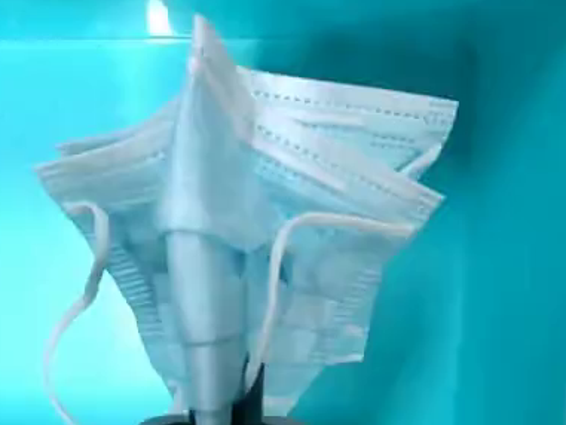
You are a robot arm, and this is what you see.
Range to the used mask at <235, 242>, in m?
approx. 0.129 m
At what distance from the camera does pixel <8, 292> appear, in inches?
approx. 11.7 in
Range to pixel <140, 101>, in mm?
approx. 276 mm
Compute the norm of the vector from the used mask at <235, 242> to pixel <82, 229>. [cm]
approx. 4.3 cm
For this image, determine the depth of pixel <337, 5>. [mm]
approx. 210 mm
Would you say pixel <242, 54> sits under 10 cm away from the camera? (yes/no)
no
